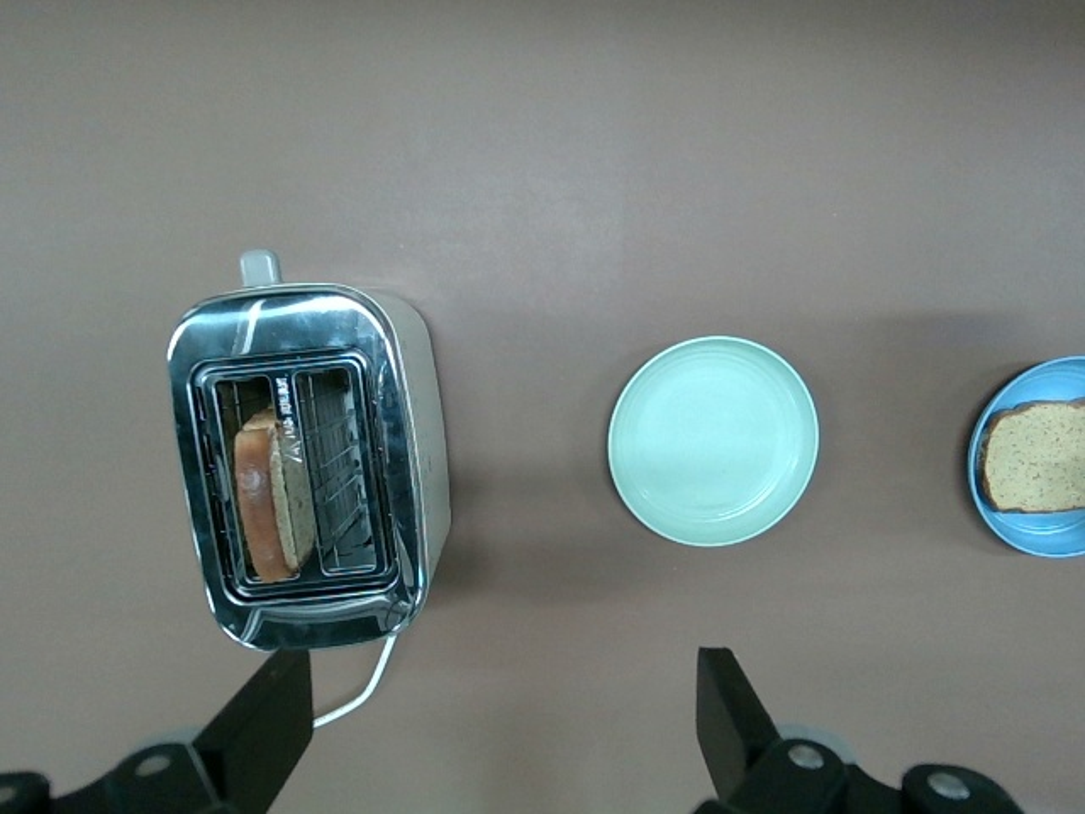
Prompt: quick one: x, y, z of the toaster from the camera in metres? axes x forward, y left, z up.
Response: (0.423, 0.141, 0.035)

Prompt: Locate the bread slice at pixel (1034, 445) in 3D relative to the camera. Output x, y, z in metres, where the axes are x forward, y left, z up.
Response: (0.629, -0.471, -0.030)

